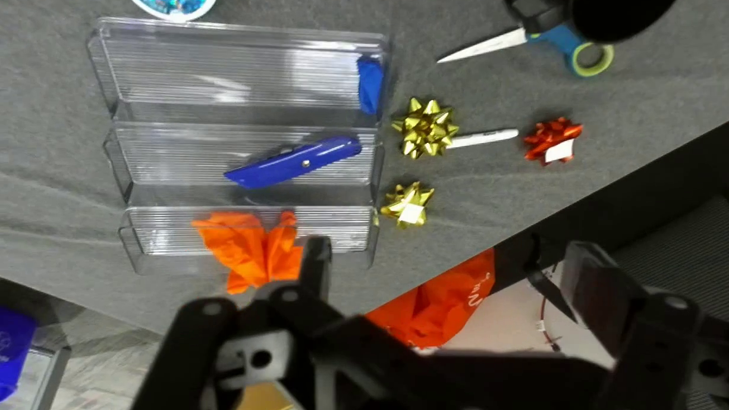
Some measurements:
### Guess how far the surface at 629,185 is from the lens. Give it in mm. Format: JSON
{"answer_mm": 1000}

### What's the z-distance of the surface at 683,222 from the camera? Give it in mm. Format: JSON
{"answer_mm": 1094}

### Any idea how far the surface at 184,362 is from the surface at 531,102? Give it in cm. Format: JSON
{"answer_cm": 47.0}

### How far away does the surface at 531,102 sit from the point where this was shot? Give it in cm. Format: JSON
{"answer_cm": 47.8}

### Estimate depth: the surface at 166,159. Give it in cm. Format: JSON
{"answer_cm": 43.9}

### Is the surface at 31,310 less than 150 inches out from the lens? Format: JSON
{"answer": true}

